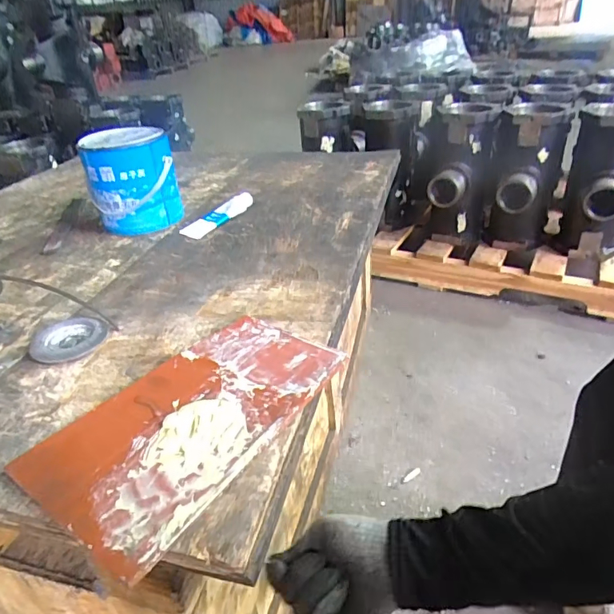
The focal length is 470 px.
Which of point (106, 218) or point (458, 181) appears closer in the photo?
point (106, 218)

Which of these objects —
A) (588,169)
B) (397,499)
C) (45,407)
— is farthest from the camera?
(588,169)

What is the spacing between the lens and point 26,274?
0.76 m

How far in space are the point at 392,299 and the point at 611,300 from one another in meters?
0.59

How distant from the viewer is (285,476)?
0.42 metres

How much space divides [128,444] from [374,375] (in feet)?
2.81

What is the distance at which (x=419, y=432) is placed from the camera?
1.07m

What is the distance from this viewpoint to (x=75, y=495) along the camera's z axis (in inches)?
15.48

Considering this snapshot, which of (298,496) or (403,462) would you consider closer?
(298,496)

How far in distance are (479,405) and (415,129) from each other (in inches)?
36.62

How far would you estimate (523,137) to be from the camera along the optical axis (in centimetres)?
122.9

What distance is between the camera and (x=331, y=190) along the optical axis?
3.231 feet

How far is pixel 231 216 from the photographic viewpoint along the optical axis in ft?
2.88

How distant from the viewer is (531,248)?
55.03 inches

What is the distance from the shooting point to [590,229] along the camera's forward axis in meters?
1.29

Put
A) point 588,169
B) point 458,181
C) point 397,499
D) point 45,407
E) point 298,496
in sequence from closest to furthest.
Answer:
point 45,407 < point 298,496 < point 397,499 < point 588,169 < point 458,181

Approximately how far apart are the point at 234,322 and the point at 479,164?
105.2cm

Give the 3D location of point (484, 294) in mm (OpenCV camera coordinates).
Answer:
(546, -38, 1461)

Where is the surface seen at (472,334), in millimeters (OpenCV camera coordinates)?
(471, 78, 1346)

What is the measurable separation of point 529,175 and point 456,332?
1.534ft

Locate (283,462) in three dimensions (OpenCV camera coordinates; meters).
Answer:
(-0.021, 0.139, 0.425)

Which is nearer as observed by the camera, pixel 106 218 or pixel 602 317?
pixel 106 218

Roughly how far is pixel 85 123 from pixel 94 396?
204.4 cm
